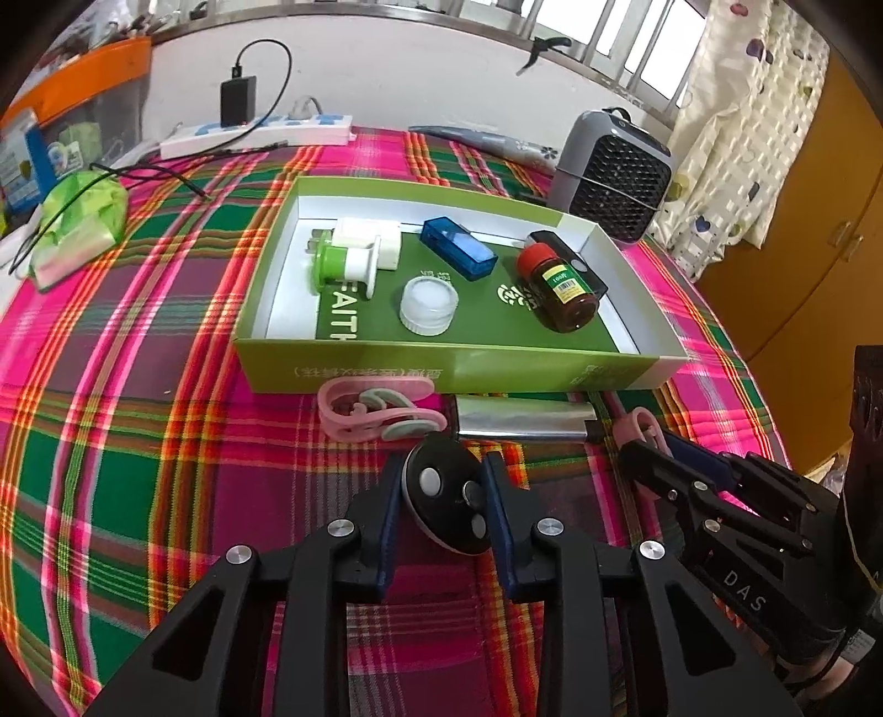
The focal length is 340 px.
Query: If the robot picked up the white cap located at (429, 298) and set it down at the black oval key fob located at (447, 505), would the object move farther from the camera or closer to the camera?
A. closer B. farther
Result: A
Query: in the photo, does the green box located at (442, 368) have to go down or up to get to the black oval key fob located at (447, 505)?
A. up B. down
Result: B
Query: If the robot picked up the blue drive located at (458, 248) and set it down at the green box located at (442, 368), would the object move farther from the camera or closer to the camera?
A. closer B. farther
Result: A
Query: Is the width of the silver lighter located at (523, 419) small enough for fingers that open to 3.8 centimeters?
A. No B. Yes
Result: B
